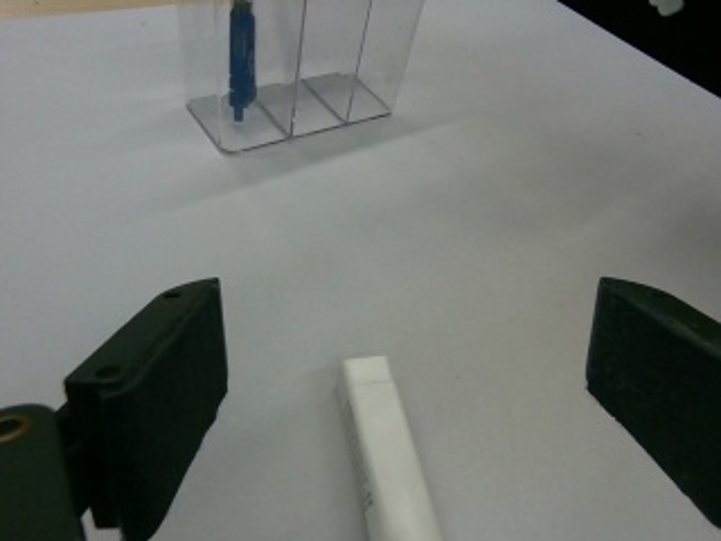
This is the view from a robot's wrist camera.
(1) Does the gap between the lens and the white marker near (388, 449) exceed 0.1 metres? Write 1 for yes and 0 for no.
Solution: 1
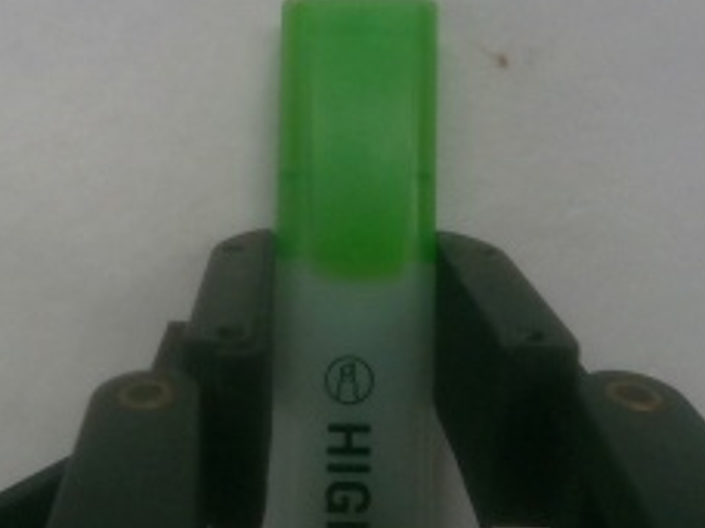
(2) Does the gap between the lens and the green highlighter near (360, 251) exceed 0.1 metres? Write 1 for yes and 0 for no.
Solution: 0
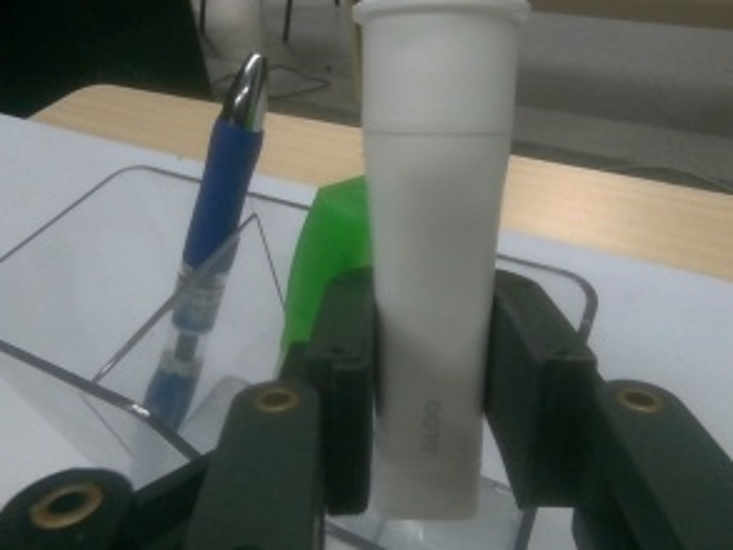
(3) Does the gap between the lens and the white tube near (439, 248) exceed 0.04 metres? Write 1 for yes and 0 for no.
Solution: 1
